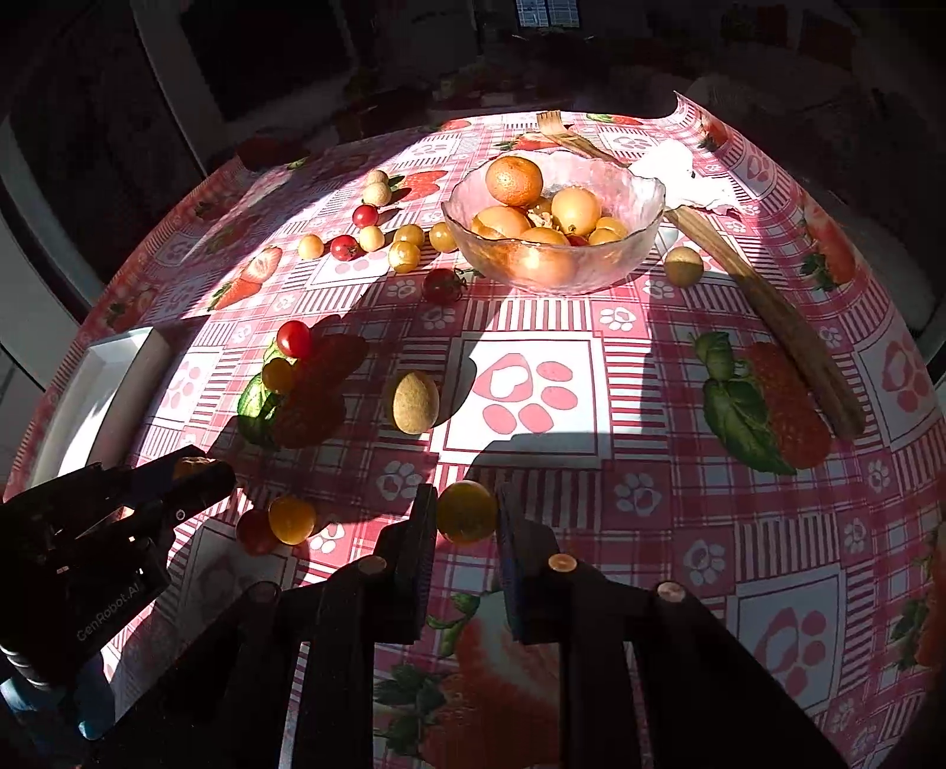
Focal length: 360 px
Q: If the yellow tomato @ [466, 511] tows the red tomato @ [293, 338] behind it, which way is the pair heading in the image, right or left?
A: Right
Q: If a point cloud filter discards everything beyond a cutoff distance, which of the yellow tomato @ [466, 511] or the red tomato @ [293, 338] could survive while the other is cut?
A: The yellow tomato
Q: Of the two ends of the x-interval covering the yellow tomato @ [466, 511] and the red tomato @ [293, 338], which, right or left, is set by the red tomato @ [293, 338]?
A: Left
